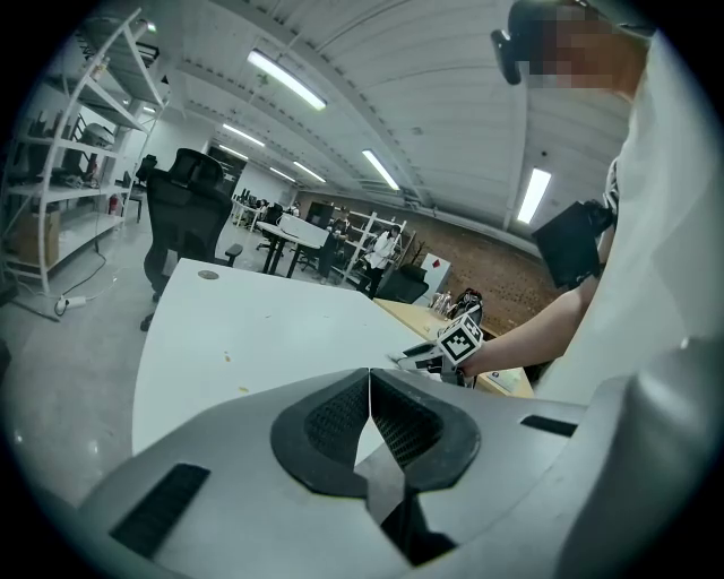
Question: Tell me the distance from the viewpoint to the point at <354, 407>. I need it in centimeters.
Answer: 8.6 cm

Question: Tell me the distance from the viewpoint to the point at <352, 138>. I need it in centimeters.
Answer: 265.3 cm

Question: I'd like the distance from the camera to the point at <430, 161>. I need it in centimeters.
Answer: 246.3 cm

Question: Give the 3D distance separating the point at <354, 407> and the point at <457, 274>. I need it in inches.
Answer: 155.8 in

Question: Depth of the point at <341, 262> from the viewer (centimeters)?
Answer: 440.6 cm

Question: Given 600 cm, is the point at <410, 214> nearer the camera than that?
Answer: yes

